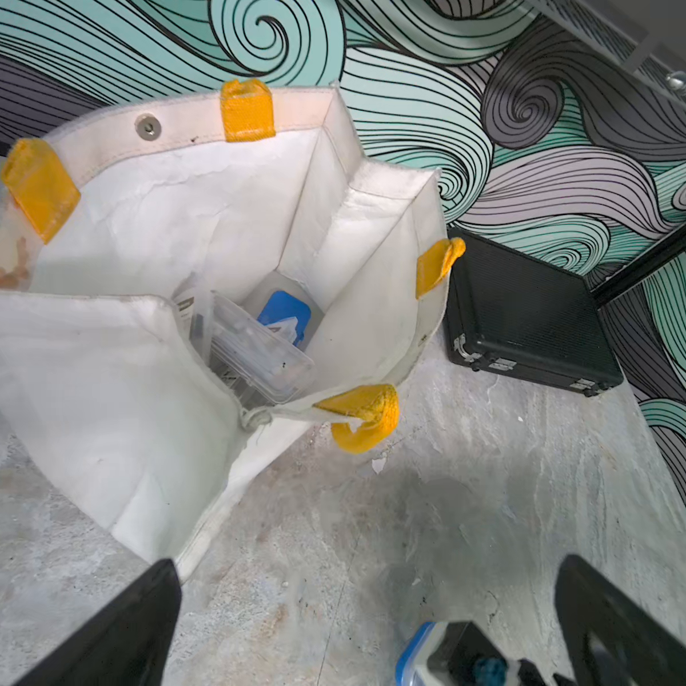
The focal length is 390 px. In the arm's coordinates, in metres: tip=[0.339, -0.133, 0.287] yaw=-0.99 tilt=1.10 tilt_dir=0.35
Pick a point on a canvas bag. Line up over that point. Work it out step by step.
Canvas bag: pixel (236, 187)
Going straight down, the gripper lands at: (223, 605)
Offset right in the image ~ -0.061 m, after correcting for the viewing angle (in raw pixels, the point is right of the landing spot)
Offset up in the image ~ 0.266 m
Image right, in the arm's axes = (cos(yaw), sin(yaw)) = (cos(-0.99), sin(-0.99)) = (0.549, -0.836)
Image up, in the arm's axes = (-sin(yaw), cos(yaw)) = (0.836, 0.549)
Move = offset right * image right + offset up * image up = -0.061 * (0.549, -0.836) + 0.266 * (0.836, 0.549) = (0.189, 0.197) m
New position = tip + move = (0.339, -0.133) + (0.189, 0.197) = (0.528, 0.064) m
Distance to move = sqrt(0.189**2 + 0.197**2) = 0.273 m
Lined up before moving (within 0.02 m)? 0.273 >= 0.02, so no
